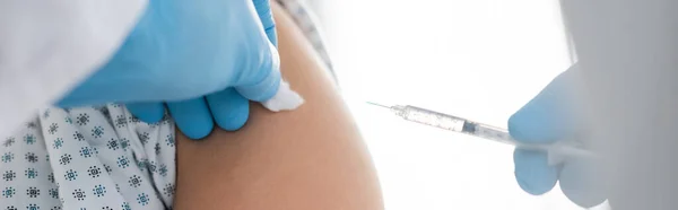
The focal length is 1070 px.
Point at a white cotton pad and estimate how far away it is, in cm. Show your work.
Location: (284, 99)
Endpoints: (261, 104), (301, 96)
Span in pixels = √((301 - 261)² + (104 - 96)²) = 41 px
Real span ≈ 2.1 cm
Distance from the camera = focal length × real span / span in pixels = 1070 × 2.1 / 41 = 54.8 cm
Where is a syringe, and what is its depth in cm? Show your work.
Location: (485, 131)
Endpoints: (367, 102), (593, 156)
Span in pixels = √((593 - 367)² + (156 - 102)²) = 232 px
Real span ≈ 13.2 cm
Distance from the camera = focal length × real span / span in pixels = 1070 × 13.2 / 232 = 60.9 cm
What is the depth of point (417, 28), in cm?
67.7
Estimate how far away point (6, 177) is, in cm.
52.1
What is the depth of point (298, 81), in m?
0.559
